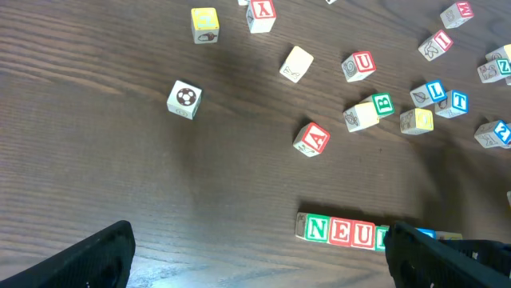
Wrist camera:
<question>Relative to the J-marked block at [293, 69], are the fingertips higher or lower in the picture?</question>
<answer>lower</answer>
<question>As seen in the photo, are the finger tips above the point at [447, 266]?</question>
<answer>yes</answer>
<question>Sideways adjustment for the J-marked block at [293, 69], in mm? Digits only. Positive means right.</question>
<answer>+47</answer>
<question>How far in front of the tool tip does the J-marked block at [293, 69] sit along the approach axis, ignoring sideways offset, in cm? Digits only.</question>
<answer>27.7</answer>
